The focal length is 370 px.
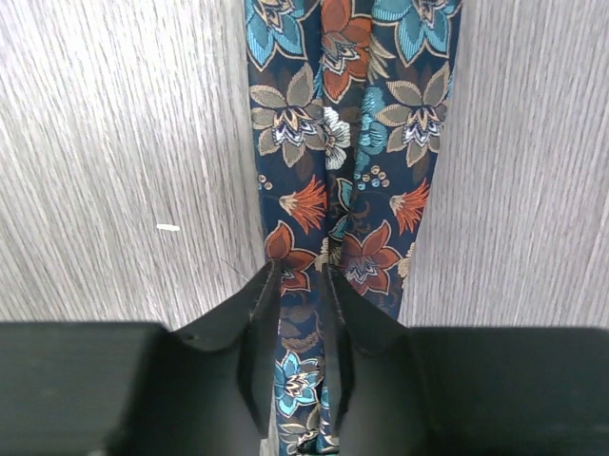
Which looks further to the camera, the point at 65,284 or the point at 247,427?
the point at 65,284

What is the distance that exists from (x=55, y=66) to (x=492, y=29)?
15.3 centimetres

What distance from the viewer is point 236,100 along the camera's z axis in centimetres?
13.5

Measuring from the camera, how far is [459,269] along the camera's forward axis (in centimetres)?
17.3

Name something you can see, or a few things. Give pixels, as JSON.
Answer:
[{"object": "tie", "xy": [347, 123]}]

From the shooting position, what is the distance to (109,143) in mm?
138

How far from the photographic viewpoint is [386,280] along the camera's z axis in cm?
15.8

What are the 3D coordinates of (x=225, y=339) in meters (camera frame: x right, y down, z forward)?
(-0.016, 0.023, 0.075)

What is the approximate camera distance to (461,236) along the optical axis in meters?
0.166

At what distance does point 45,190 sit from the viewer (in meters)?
0.143

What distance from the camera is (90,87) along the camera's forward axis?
5.09 inches

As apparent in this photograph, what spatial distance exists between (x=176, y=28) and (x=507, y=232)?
157mm

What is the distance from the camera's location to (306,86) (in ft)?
0.418

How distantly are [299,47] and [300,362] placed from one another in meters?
0.138

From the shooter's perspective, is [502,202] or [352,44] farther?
[502,202]

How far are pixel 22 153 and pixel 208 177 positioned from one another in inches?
2.69

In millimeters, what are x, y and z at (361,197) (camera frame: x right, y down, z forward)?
(21, -11, 140)

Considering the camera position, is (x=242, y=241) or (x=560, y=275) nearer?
(x=242, y=241)
